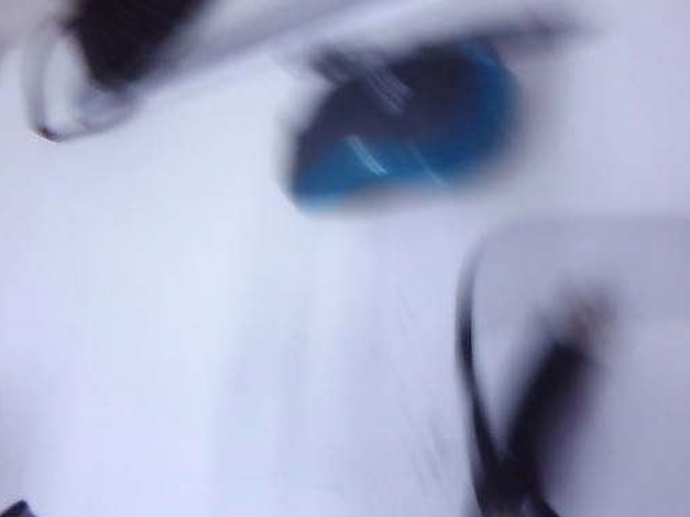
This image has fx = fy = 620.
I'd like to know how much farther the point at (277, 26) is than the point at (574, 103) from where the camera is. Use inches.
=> roughly 4.4 inches
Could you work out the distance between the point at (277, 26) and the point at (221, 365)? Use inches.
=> roughly 6.9 inches
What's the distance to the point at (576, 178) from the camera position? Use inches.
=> roughly 7.8 inches
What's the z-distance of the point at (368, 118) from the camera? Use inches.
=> roughly 8.5 inches
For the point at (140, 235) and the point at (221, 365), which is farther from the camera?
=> the point at (140, 235)
